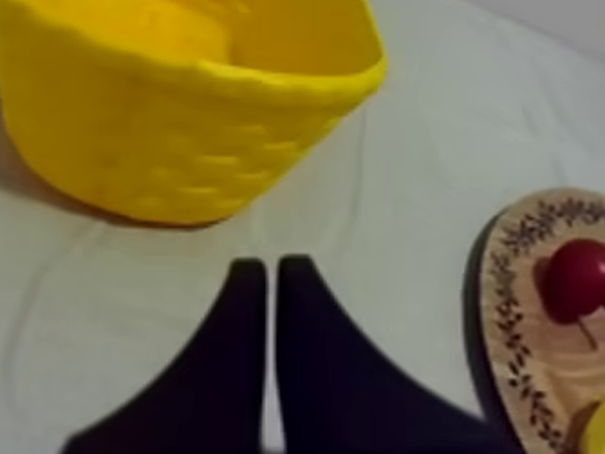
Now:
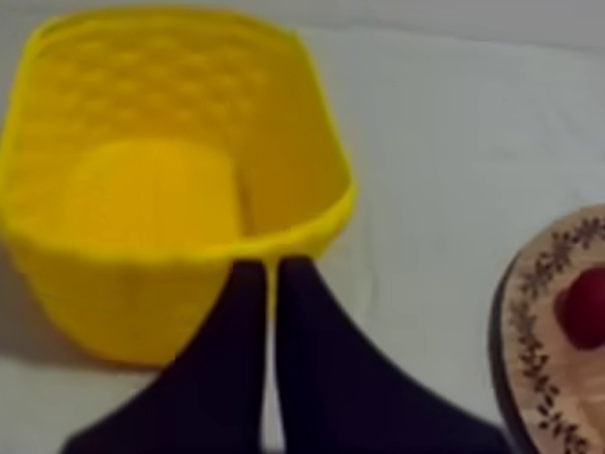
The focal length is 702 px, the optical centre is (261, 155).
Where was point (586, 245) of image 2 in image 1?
[569, 222]
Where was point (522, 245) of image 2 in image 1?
[509, 202]
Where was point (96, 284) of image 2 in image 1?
[85, 81]
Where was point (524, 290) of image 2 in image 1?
[506, 244]
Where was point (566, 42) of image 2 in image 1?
[568, 40]
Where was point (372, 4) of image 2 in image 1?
out of view
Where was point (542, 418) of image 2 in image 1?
[512, 376]
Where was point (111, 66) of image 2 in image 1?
out of view
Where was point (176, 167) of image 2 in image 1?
[170, 27]
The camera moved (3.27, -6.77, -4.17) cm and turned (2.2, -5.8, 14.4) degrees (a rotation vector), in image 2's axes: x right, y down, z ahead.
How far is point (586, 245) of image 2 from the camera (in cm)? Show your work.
In image 1: (569, 222)
Lens distortion: too large to triangulate
Depth ≈ 50.9 cm
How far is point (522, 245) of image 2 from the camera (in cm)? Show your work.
In image 1: (509, 202)
Lens distortion: too large to triangulate
Depth ≈ 52.1 cm
